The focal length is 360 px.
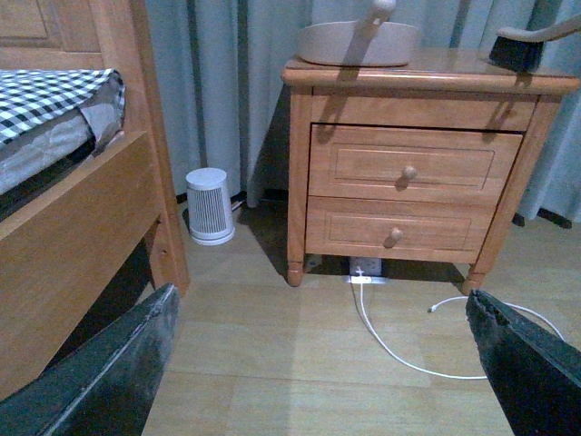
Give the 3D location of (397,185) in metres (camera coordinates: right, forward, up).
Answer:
(0.214, 0.724, 0.075)

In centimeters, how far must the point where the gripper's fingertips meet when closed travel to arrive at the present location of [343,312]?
76.3

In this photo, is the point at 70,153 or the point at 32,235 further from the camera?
the point at 70,153

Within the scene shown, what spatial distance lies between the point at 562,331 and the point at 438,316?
0.271 metres

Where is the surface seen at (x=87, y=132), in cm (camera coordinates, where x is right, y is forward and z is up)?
(-27.8, 49.3, 12.5)

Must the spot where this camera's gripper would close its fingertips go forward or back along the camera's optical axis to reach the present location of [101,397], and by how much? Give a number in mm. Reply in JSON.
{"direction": "back", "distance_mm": 33}

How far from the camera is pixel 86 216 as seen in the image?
45.0 centimetres

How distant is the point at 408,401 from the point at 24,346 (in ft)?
1.942

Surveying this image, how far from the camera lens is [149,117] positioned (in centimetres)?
60.6

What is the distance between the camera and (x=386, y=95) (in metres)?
0.632

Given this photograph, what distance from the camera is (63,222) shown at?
409mm

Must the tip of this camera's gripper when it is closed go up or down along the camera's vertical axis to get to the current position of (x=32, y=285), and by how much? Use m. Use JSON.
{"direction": "down", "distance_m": 0.043}

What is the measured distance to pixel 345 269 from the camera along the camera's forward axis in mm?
959

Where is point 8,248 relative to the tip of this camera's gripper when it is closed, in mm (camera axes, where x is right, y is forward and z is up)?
(-273, 234, -2)

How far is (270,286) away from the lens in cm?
90.7

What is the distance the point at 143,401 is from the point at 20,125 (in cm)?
41.2

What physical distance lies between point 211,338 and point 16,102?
541 mm

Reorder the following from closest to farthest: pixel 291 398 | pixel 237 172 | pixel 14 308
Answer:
pixel 14 308, pixel 291 398, pixel 237 172

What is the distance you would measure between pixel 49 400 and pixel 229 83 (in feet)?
3.342

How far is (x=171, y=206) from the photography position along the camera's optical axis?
0.723 metres

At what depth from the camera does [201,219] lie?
982 millimetres

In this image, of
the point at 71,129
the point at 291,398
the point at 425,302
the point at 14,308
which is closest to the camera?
the point at 14,308

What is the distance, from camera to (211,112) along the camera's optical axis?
1.006m

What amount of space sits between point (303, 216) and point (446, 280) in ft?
1.418

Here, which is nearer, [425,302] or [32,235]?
[32,235]

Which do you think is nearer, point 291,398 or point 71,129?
point 71,129

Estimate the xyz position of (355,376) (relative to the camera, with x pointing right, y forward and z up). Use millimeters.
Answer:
(125, 691, -294)
